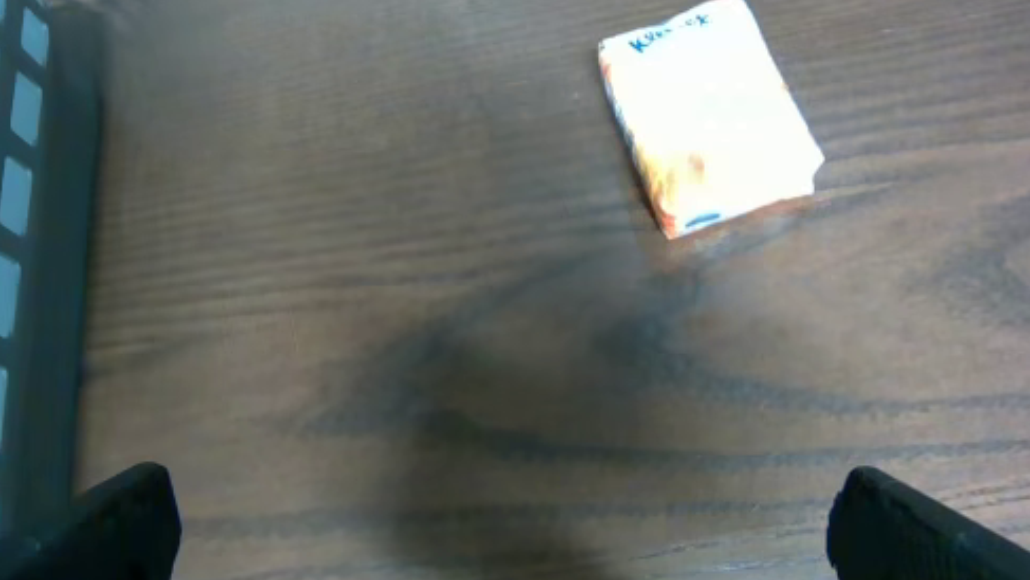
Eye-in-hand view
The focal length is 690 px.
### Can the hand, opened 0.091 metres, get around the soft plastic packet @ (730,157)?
Yes.

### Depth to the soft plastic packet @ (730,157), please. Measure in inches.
Roughly 8.8 inches.

